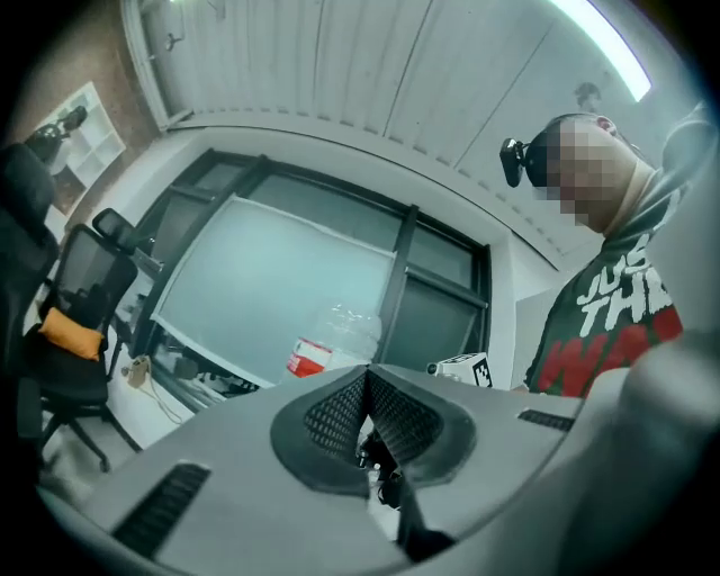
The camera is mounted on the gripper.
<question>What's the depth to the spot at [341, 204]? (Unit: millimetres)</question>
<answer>The spot at [341, 204] sits about 1534 millimetres away.</answer>
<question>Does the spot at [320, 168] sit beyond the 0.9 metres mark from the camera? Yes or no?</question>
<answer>Yes</answer>
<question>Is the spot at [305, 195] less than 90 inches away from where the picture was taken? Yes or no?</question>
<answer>Yes</answer>
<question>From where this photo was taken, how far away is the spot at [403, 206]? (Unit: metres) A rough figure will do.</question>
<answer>It's 1.53 metres away.</answer>
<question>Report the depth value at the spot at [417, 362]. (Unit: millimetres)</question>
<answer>It's roughly 1167 millimetres from the lens.</answer>
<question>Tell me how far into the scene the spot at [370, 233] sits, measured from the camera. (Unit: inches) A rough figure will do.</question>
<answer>About 58 inches.</answer>
